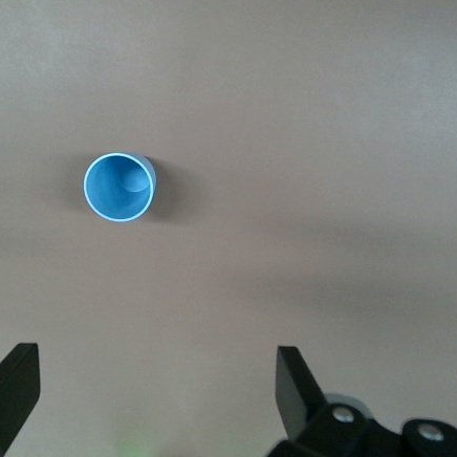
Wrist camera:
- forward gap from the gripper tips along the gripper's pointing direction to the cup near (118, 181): 397 millimetres.
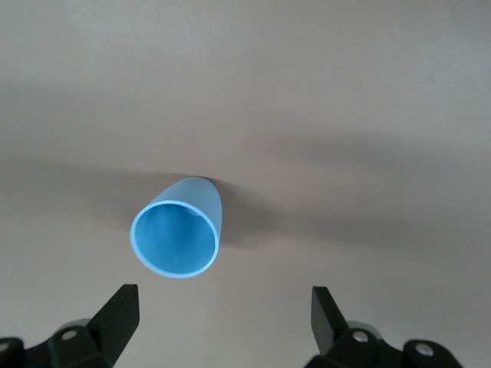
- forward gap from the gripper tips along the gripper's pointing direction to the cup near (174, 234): 164 millimetres.
